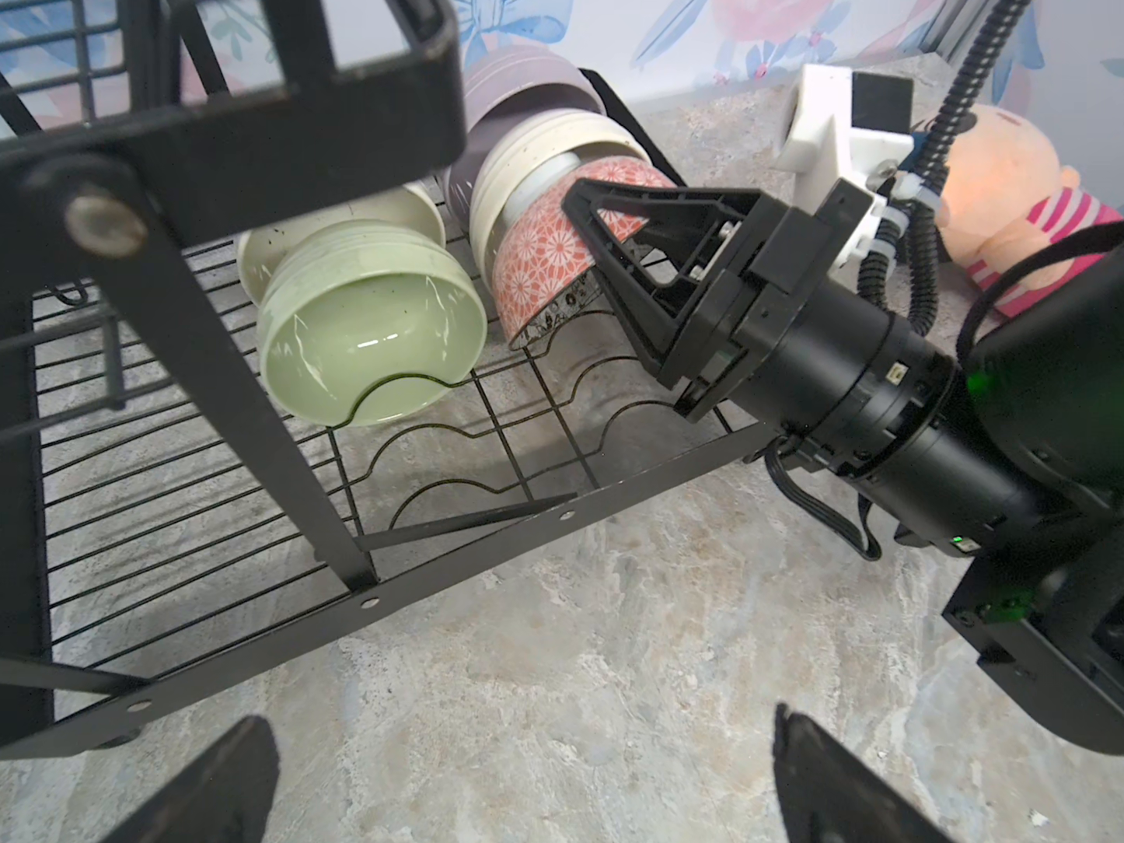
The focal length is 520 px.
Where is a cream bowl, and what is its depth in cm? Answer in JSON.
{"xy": [538, 152], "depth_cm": 26.1}
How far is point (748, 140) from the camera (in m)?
0.46
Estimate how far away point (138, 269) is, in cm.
7.3
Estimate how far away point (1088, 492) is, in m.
0.15
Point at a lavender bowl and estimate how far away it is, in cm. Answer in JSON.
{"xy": [519, 86], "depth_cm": 28.6}
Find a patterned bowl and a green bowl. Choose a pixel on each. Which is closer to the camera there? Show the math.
Patterned bowl: at (538, 263), depth ≈ 23.7 cm
Green bowl: at (370, 353), depth ≈ 29.8 cm
Depths: 23.7 < 29.8
Closer to the camera: patterned bowl
